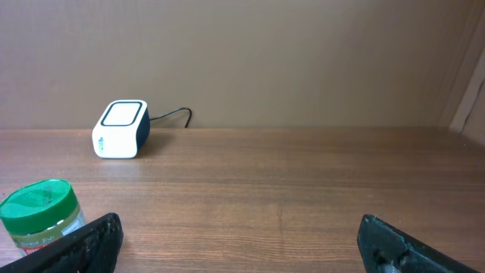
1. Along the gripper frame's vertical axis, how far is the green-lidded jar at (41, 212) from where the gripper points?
down by 10.4 cm
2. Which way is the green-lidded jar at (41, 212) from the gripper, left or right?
left
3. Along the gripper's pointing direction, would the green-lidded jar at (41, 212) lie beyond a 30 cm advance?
no
